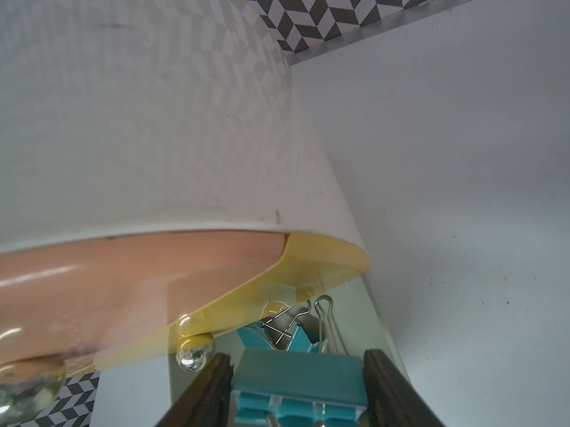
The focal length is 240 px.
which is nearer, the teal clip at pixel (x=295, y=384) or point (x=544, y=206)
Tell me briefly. The teal clip at pixel (x=295, y=384) is closest.
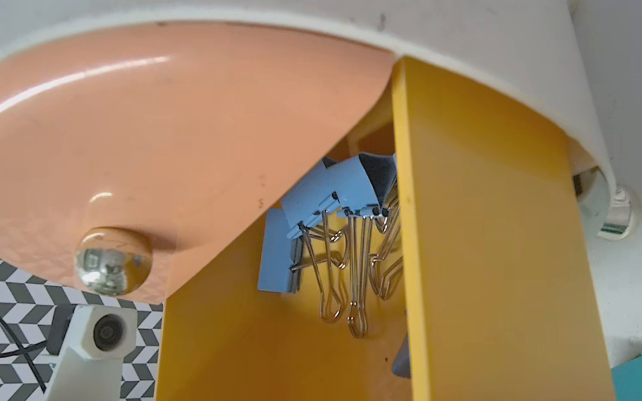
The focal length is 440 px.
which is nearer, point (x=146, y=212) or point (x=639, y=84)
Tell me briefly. Point (x=146, y=212) is closest.
